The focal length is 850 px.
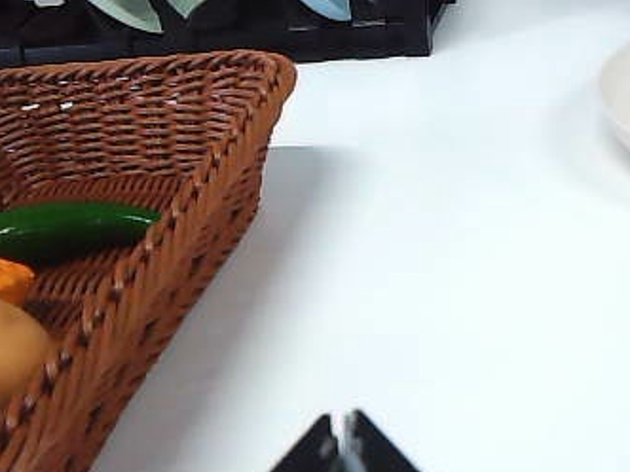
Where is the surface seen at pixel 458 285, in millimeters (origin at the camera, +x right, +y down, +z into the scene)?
(57, 20, 337)

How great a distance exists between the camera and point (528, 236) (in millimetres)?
358

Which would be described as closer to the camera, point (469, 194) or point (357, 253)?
point (357, 253)

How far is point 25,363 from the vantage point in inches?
9.73

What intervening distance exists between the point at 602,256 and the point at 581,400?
0.279 feet

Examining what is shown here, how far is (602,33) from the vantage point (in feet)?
1.781

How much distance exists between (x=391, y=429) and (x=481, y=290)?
8.0 cm

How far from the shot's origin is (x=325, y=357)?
313 millimetres

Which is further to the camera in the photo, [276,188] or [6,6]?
[6,6]

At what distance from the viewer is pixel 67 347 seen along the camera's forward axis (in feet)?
0.775

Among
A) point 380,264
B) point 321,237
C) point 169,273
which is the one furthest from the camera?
point 321,237

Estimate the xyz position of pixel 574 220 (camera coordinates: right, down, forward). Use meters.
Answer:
(0.110, -0.006, 0.362)

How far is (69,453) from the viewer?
0.257 meters

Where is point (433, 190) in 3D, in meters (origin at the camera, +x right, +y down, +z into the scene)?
(0.057, -0.022, 0.408)

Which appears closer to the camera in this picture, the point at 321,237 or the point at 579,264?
the point at 579,264

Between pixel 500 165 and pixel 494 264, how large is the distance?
0.286ft

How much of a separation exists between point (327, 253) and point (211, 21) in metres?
0.309

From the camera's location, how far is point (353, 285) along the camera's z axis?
0.351 metres

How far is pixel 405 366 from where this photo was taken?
30.1 centimetres

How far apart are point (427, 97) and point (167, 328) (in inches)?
9.80

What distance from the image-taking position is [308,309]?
34.0cm

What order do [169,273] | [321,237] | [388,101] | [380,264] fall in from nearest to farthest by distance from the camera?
[169,273] < [380,264] < [321,237] < [388,101]

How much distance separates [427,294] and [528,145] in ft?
0.436
